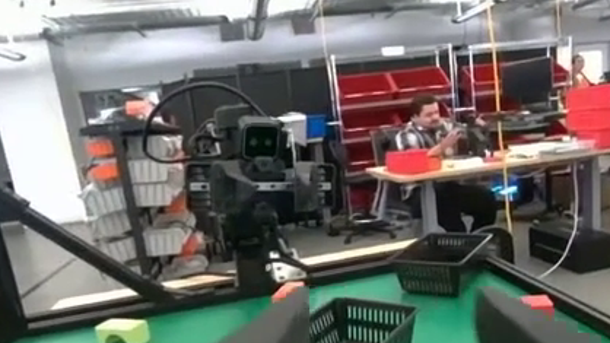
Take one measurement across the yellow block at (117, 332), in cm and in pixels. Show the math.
True size ≈ 6.8 cm
Endpoints: (96, 331), (149, 335)
Apparent size = √((149 - 96)² + (335 - 331)²) = 53 px
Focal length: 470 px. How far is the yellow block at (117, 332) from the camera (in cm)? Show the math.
Distance from the camera = focal length · true size / apparent size = 470 · 6.8 / 53 = 60.3 cm
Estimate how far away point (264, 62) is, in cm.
501.1
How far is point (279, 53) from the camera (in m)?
5.026
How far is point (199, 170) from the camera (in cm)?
54.4
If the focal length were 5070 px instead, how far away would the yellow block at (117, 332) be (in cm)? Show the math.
Distance from the camera = focal length · true size / apparent size = 5070 · 6.8 / 53 = 650.5 cm
